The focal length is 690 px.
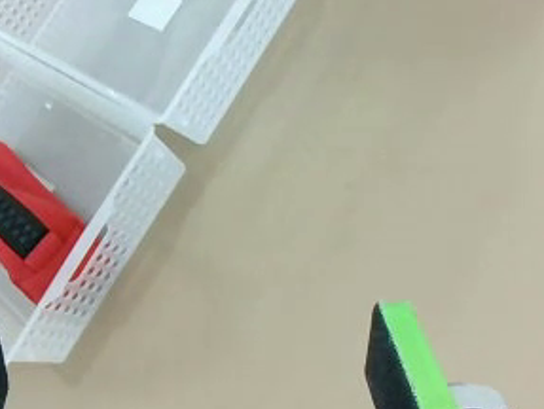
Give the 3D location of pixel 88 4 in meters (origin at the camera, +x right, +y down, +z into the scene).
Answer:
(-0.184, -0.202, 0.657)

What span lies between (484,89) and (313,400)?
0.245 m

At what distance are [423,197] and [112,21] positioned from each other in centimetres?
35.2

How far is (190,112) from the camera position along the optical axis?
20.15 inches

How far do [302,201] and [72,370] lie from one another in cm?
22.8

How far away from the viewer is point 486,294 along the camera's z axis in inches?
16.98

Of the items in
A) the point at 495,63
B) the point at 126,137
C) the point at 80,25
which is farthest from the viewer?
the point at 80,25

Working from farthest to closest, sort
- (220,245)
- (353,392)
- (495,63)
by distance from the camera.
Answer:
(220,245) > (495,63) > (353,392)

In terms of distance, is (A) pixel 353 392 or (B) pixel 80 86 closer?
(A) pixel 353 392

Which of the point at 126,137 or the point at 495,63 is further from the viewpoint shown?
the point at 126,137

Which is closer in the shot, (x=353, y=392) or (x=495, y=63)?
(x=353, y=392)

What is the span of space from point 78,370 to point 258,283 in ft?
0.546

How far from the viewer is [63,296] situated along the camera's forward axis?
0.483 metres

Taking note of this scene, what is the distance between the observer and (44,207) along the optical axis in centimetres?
51.6

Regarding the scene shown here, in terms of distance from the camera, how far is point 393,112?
0.495m

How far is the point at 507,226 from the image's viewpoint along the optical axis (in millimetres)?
439

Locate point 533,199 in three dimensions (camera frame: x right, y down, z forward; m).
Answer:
(0.174, 0.000, 0.437)

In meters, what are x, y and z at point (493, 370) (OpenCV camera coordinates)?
(0.142, 0.106, 0.415)

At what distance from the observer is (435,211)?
0.462 m

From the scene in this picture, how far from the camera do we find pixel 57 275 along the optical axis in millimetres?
470

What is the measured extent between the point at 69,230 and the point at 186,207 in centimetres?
9.5

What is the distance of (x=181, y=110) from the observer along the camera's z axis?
49.8cm

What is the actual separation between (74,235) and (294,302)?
0.597 feet
